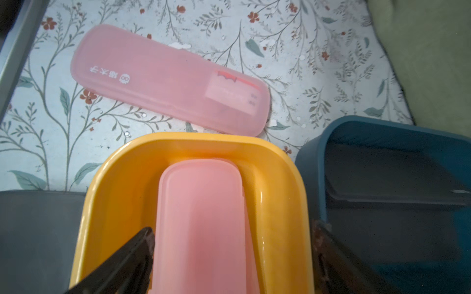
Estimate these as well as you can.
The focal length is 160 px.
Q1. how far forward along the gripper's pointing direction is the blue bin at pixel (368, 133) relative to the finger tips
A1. 11.5 centimetres.

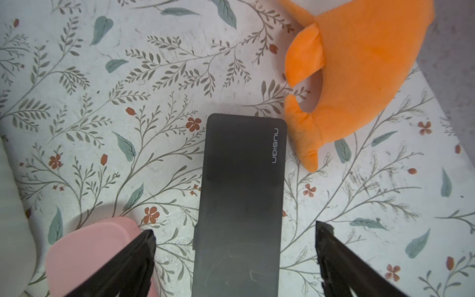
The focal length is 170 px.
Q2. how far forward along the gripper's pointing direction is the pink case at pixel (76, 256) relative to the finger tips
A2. 3.0 centimetres.

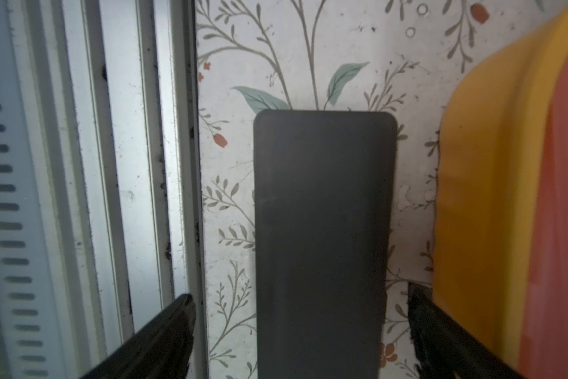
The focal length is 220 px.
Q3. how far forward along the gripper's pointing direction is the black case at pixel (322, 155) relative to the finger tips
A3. 3.9 centimetres.

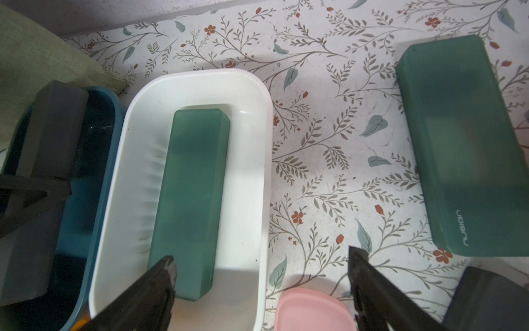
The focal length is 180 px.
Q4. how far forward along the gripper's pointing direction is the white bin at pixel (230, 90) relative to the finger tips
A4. 16.0 centimetres.

